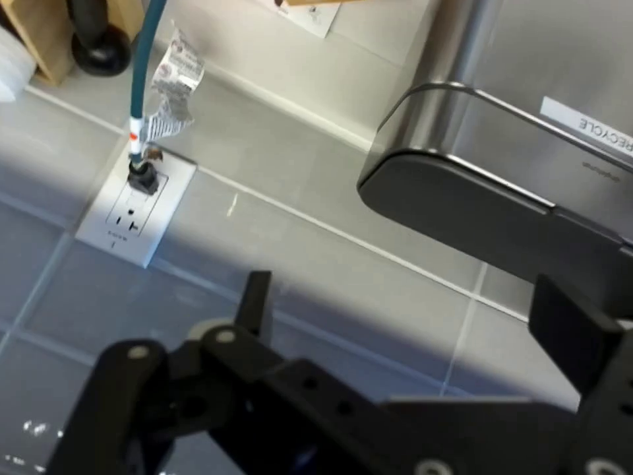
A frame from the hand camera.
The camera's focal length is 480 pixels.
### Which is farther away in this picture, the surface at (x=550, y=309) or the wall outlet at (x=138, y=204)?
The wall outlet at (x=138, y=204).

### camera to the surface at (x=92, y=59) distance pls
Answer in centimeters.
42.3 centimetres.

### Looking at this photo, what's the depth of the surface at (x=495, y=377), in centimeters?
52.3 centimetres.

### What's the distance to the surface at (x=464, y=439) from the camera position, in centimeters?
8.6 centimetres.

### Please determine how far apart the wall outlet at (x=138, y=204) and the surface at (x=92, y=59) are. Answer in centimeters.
13.4 centimetres.

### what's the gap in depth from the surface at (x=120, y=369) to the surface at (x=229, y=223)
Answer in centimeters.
38.4 centimetres.

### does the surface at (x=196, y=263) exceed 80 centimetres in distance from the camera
No.

